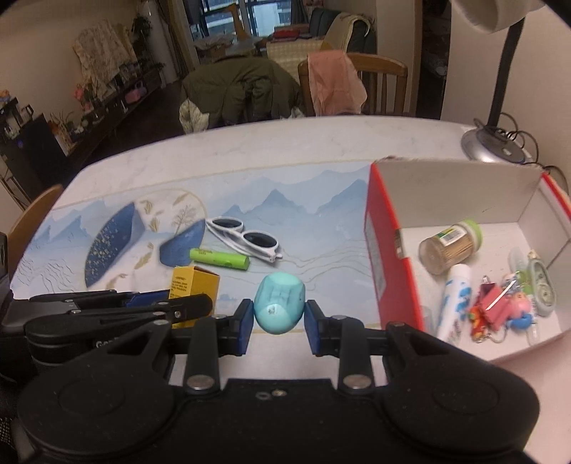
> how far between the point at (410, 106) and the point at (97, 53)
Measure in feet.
12.2 ft.
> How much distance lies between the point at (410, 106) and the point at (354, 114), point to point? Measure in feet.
4.2 ft.
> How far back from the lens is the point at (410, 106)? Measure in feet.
6.0 ft.
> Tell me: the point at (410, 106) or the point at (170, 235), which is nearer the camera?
The point at (170, 235).
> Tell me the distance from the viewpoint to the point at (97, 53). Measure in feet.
7.1 ft.
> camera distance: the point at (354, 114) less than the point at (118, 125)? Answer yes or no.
Yes.
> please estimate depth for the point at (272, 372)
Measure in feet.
0.8 ft.
